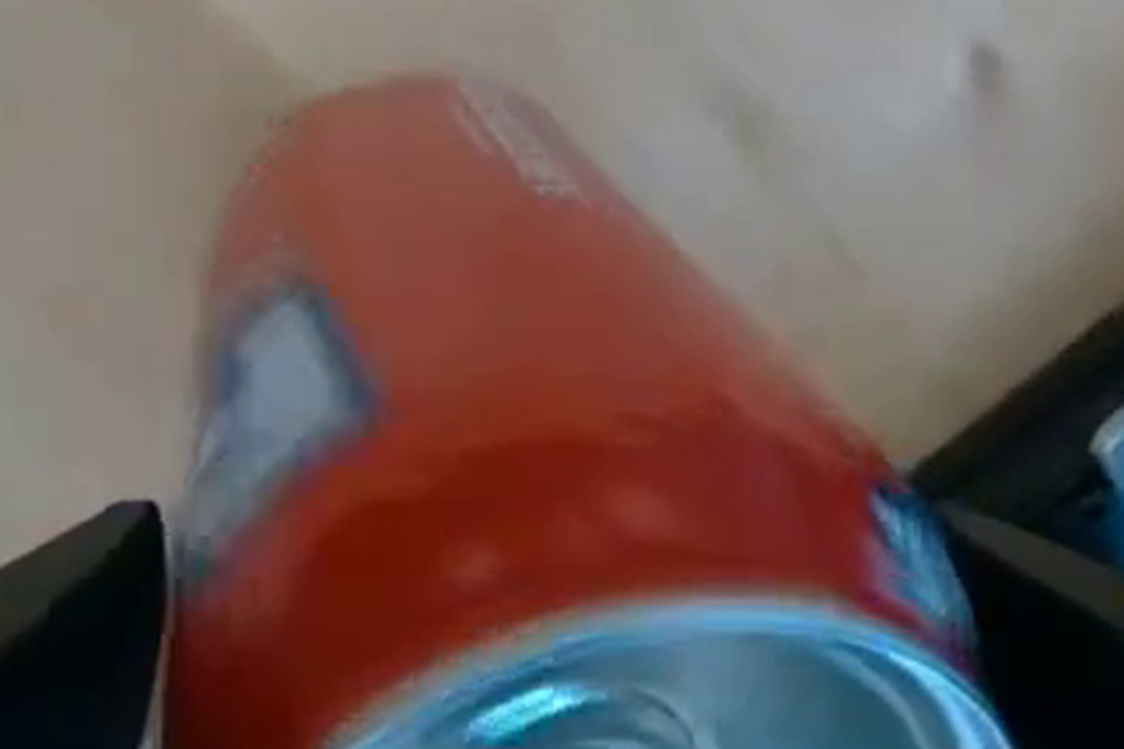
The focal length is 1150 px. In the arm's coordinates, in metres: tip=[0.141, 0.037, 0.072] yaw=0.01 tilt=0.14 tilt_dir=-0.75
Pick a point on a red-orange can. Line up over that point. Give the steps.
Red-orange can: at (512, 509)
Where the gripper would land: (551, 558)
Gap right in the image ≈ -0.009 m
Gap up in the image ≈ 0.024 m
Image right, in the arm's axes = (cos(yaw), sin(yaw)) = (cos(0.01), sin(0.01)) = (1.000, 0.010)
Image up, in the arm's axes = (-sin(yaw), cos(yaw)) = (-0.010, 1.000)
Move = gap right × image right + gap up × image up = -0.009 × (1.000, 0.010) + 0.024 × (-0.010, 1.000) = (-0.009, 0.024) m
Target = tip + move = (0.141, 0.037) + (-0.009, 0.024) = (0.132, 0.061) m
Distance to move = √((-0.009)² + 0.024²) = 0.026 m
Lined up to begin with (within 0.02 m)? 0.026 ≥ 0.02, so no
